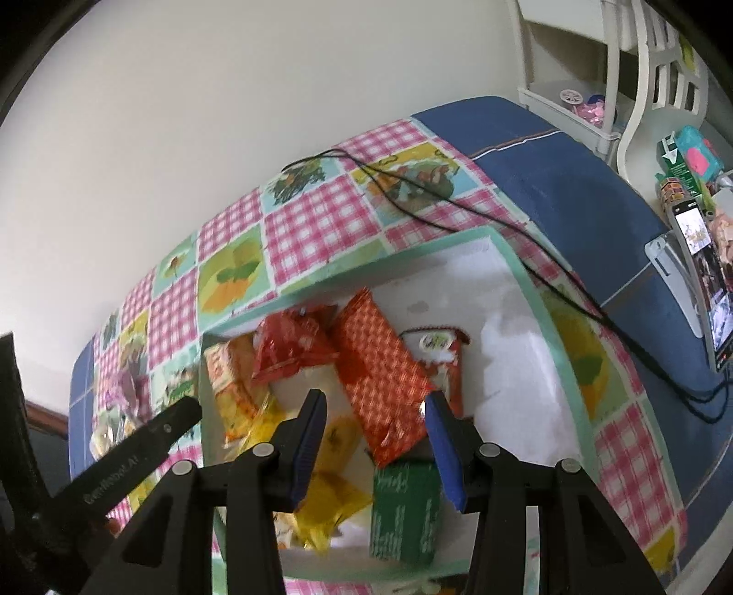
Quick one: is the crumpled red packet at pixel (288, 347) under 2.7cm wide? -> No
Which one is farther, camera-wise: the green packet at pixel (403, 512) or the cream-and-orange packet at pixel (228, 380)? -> The cream-and-orange packet
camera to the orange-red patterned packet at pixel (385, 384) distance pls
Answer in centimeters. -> 17.7cm
